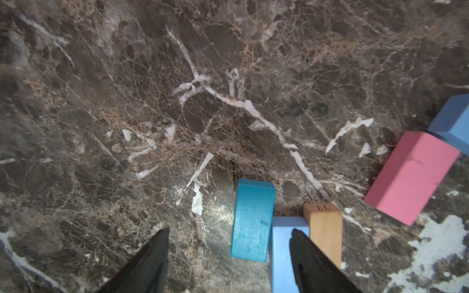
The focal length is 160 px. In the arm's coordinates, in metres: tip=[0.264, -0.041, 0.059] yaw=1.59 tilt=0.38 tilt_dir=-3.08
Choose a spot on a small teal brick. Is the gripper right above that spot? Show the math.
Small teal brick: pixel (256, 192)
Where the gripper would land: (230, 201)
Offset right in the image: about 0.020 m
Offset up in the image: about 0.013 m
Image right, in the arm's axes = (cos(yaw), sin(yaw)) = (cos(1.59), sin(1.59)) = (-0.019, 1.000)
Image up, in the arm's axes = (-sin(yaw), cos(yaw)) = (-1.000, -0.019)
Move = offset right * image right + offset up * image up = 0.020 * (-0.019, 1.000) + 0.013 * (-1.000, -0.019) = (-0.013, 0.020) m
Goal = tip + move = (0.264, -0.041) + (-0.013, 0.020) = (0.251, -0.021) m
Length of the move = sqrt((-0.013)^2 + 0.020^2) = 0.024 m
Lined up (within 0.02 m)? 0.024 >= 0.02, so no
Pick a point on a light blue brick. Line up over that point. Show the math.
Light blue brick: pixel (282, 282)
Where the gripper would land: (230, 201)
Offset right in the image: about 0.043 m
Offset up in the image: about -0.060 m
Image right, in the arm's axes = (cos(yaw), sin(yaw)) = (cos(1.59), sin(1.59)) = (-0.019, 1.000)
Image up, in the arm's axes = (-sin(yaw), cos(yaw)) = (-1.000, -0.019)
Move = offset right * image right + offset up * image up = 0.043 * (-0.019, 1.000) + (-0.060) * (-1.000, -0.019) = (0.059, 0.044) m
Goal = tip + move = (0.264, -0.041) + (0.059, 0.044) = (0.323, 0.003) m
Length of the move = sqrt(0.059^2 + 0.044^2) = 0.074 m
Lined up already (within 0.02 m)? 0.074 >= 0.02, so no
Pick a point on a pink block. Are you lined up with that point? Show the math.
Pink block: pixel (422, 158)
Where the gripper would land: (230, 201)
Offset right in the image: about 0.137 m
Offset up in the image: about 0.039 m
Image right, in the arm's axes = (cos(yaw), sin(yaw)) = (cos(1.59), sin(1.59)) = (-0.019, 1.000)
Image up, in the arm's axes = (-sin(yaw), cos(yaw)) = (-1.000, -0.019)
Move = offset right * image right + offset up * image up = 0.137 * (-0.019, 1.000) + 0.039 * (-1.000, -0.019) = (-0.042, 0.136) m
Goal = tip + move = (0.264, -0.041) + (-0.042, 0.136) = (0.222, 0.095) m
Length of the move = sqrt((-0.042)^2 + 0.136^2) = 0.142 m
Lined up (within 0.02 m)? 0.142 >= 0.02, so no
